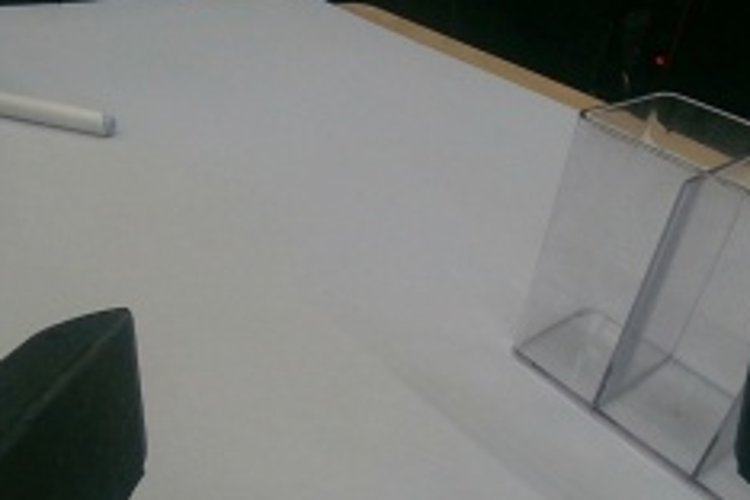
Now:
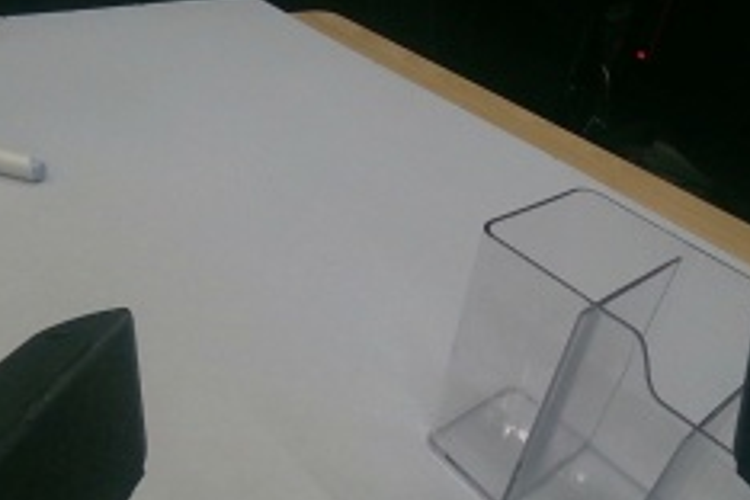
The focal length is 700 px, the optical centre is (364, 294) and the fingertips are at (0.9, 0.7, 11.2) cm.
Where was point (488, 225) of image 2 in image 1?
[583, 113]
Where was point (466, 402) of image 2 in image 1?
[546, 320]
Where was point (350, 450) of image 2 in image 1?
[437, 362]
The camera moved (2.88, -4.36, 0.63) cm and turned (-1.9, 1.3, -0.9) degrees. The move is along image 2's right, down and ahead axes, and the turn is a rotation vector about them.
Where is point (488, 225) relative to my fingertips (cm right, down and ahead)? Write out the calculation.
Match in image 1: (583, 113)
Lens distortion: small
Corrected for the turn = (583, 113) rotated by (1.9, -1.3, 0.9) degrees = (571, 93)
Disparity in y = 93 − 225 = -132 px
Pixels from centre = 93 − 294 = -201 px
Depth = (focal length × move down − pixels from centre × move ahead) ÷ disparity = (700 × (-4.36) − (-201) × 0.63) ÷ (-132) = (-3052 − (-126.63)) ÷ (-132) = -2925.37 ÷ (-132) = 22.2 cm
Right of the camera = (x − centre x) × depth ÷ focal length = (488 − 364) × 22.2 ÷ 700 = 3.9 cm
Down from the camera = (y − centre y) × depth ÷ focal length = (225 − 294) × 22.2 ÷ 700 = -2.2 cm
From the fingertips = (right, down, depth) − fingertips = (3.9, -2.2, 22.2) − (0.9, 0.7, 11.2) = (3.0, -2.9, 11.0) cm
Is that point where the fingertips would close? no
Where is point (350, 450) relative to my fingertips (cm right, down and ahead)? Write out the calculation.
Match in image 1: (437, 362)
Lens distortion: small
Corrected for the turn = (437, 362) rotated by (1.9, -1.3, 0.9) degrees = (420, 340)
Disparity in y = 340 − 450 = -110 px
Pixels from centre = 340 − 294 = 46 px
Depth = (focal length × move down − pixels from centre × move ahead) ÷ disparity = (700 × (-4.36) − 46 × 0.63) ÷ (-110) = (-3052 − 28.98) ÷ (-110) = -3080.98 ÷ (-110) = 28.0 cm
Right of the camera = (x − centre x) × depth ÷ focal length = (350 − 364) × 28.0 ÷ 700 = -0.6 cm
Down from the camera = (y − centre y) × depth ÷ focal length = (450 − 294) × 28.0 ÷ 700 = 6.2 cm
From the fingertips = (right, down, depth) − fingertips = (-0.6, 6.2, 28.0) − (0.9, 0.7, 11.2) = (-1.5, 5.5, 16.8) cm
Is that point where the fingertips would close? no
